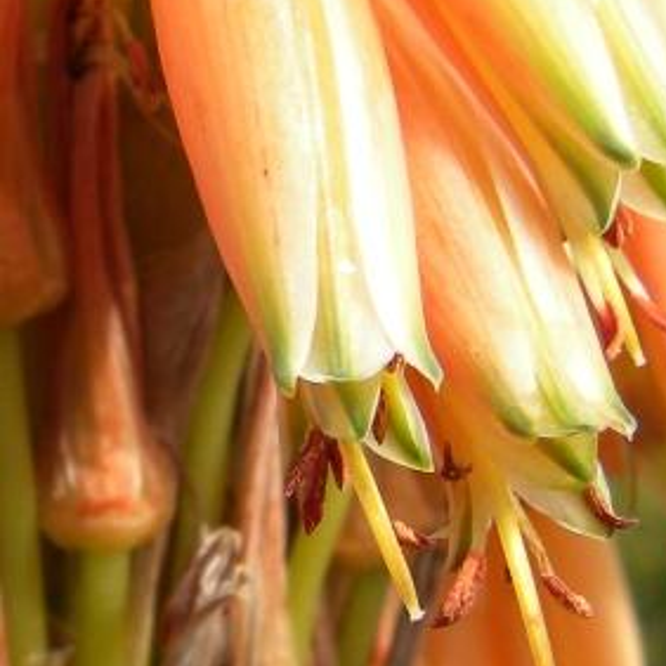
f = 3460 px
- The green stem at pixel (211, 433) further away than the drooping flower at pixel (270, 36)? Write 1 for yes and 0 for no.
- 1
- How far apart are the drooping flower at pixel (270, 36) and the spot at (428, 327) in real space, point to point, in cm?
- 1.2cm
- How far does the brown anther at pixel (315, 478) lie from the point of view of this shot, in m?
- 0.127m
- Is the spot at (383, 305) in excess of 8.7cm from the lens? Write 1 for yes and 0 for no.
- 1
